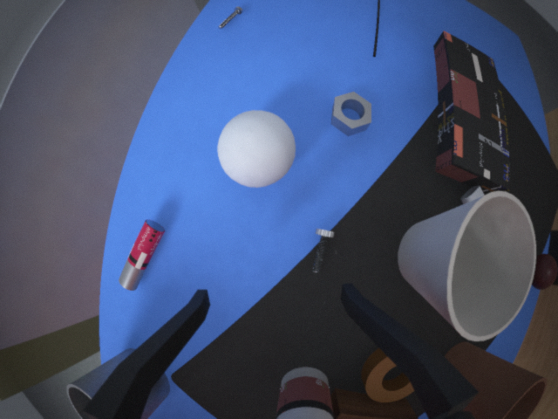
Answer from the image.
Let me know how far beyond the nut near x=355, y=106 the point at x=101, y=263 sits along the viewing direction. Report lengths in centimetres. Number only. 21.7
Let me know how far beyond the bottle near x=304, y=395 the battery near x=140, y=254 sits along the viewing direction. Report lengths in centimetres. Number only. 4.4
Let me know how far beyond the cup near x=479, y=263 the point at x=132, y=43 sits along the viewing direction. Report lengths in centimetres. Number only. 17.2
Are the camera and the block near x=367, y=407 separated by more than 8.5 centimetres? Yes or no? Yes.
